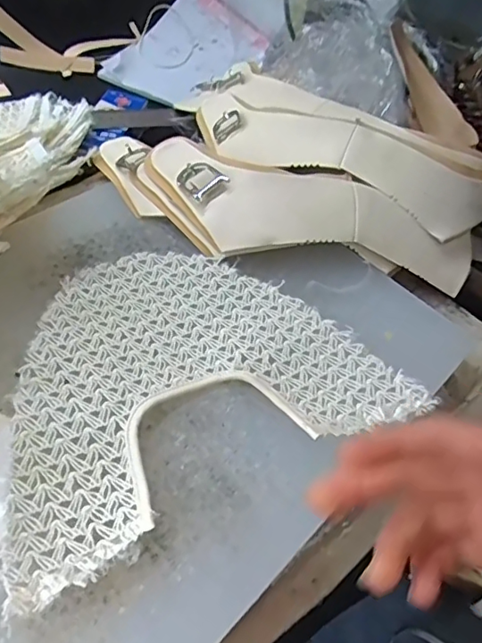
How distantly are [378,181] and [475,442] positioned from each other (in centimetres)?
22.5

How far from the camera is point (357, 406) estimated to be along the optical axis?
0.30 metres

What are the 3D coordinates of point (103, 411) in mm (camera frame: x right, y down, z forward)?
(-68, 44, 272)

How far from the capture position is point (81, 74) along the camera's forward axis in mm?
567

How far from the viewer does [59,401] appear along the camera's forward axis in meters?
0.27

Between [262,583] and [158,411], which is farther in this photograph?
[158,411]

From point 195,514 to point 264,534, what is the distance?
0.03 meters

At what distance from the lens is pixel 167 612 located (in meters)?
0.23

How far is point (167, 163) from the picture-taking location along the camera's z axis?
0.38 m

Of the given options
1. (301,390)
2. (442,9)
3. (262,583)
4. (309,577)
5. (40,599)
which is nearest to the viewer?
(40,599)

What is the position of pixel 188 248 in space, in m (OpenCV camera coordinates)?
(-0.035, -0.048, 0.363)

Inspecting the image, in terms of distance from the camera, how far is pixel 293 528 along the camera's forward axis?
262mm

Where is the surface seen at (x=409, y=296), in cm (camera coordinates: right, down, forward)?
(11.3, -1.7, 37.5)

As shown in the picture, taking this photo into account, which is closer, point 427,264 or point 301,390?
point 301,390

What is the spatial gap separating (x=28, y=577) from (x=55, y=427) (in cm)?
6.6

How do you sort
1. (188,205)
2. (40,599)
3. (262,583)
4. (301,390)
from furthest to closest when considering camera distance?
(188,205) > (301,390) > (262,583) > (40,599)

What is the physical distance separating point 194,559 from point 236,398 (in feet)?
0.28

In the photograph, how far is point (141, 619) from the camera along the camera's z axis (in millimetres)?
228

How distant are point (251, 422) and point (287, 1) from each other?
467mm

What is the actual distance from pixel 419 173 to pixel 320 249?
0.347 ft

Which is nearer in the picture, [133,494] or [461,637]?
[133,494]

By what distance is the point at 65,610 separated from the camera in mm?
224

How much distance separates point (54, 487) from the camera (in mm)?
247
